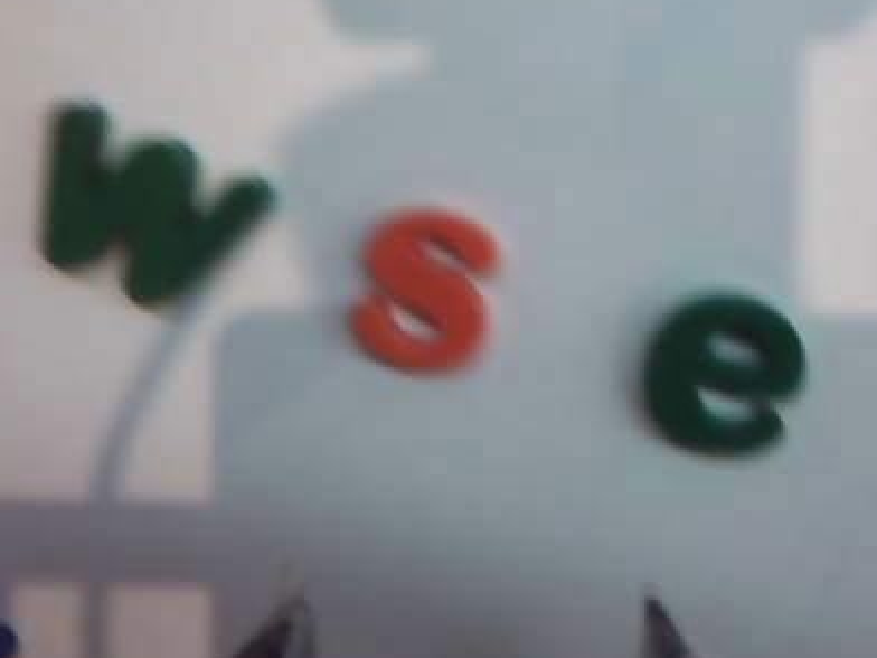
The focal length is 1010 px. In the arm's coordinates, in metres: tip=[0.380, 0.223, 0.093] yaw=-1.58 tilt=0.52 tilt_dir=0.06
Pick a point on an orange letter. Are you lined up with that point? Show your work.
Orange letter: pixel (412, 278)
Going straight down, the gripper lands at: (527, 455)
Error right in the picture ≈ -0.016 m
Error up in the picture ≈ 0.027 m
Picture right, in the arm's axes = (cos(yaw), sin(yaw)) = (cos(-1.58), sin(-1.58)) = (-0.009, -1.000)
Picture up, in the arm's axes = (-sin(yaw), cos(yaw)) = (1.000, -0.009)
Move = error right × picture right + error up × picture up = -0.016 × (-0.009, -1.000) + 0.027 × (1.000, -0.009) = (0.027, 0.016) m
New position = tip + move = (0.380, 0.223) + (0.027, 0.016) = (0.407, 0.239) m
Distance to move = √(0.027² + 0.016²) = 0.031 m
Lined up (within 0.02 m)? 0.031 ≥ 0.02, so no
